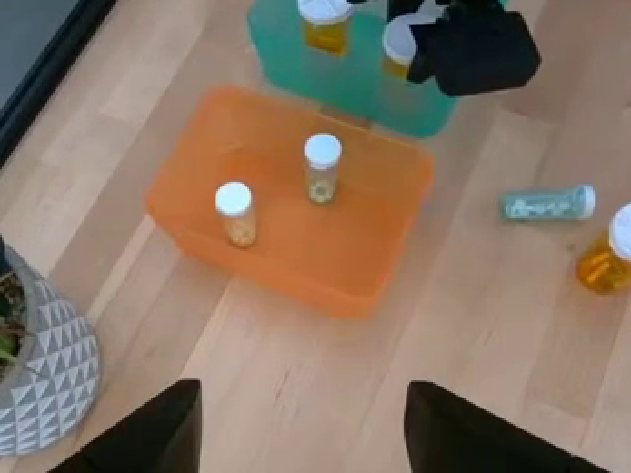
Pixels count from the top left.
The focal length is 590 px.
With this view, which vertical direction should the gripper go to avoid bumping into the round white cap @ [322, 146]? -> Down.
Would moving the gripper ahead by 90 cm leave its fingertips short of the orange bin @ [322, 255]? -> No.
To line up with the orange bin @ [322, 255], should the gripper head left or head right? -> Right.
